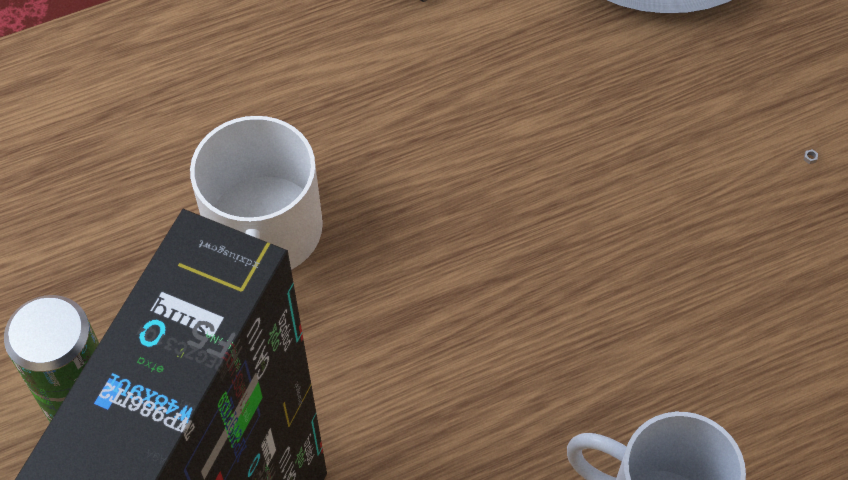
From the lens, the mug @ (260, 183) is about 42.9 inches away.
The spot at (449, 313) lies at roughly 40.9 inches from the camera.
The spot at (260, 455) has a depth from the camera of 31.2 inches.
